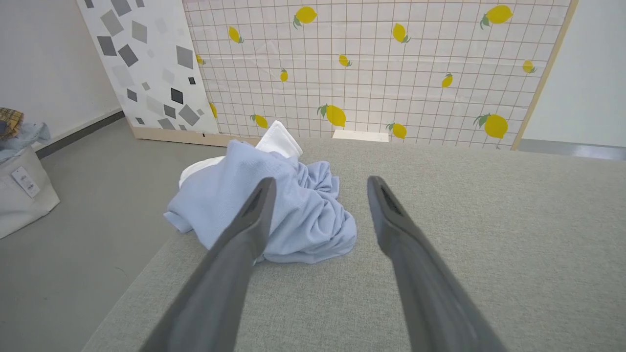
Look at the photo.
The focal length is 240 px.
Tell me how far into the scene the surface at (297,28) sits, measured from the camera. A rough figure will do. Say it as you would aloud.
Eighty-five centimetres.
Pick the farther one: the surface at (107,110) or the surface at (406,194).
The surface at (107,110).
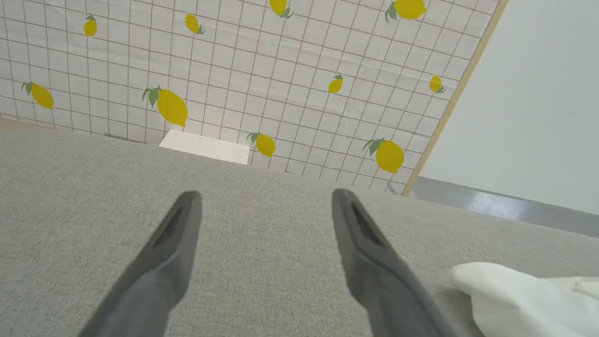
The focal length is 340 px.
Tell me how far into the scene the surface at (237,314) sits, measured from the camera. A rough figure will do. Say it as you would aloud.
Twenty-two centimetres.
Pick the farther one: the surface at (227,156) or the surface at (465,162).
The surface at (465,162).
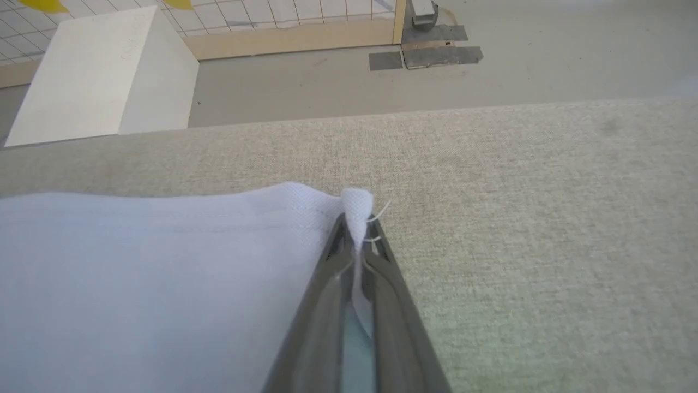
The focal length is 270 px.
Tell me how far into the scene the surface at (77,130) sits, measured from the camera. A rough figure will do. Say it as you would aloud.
Forty-five centimetres.
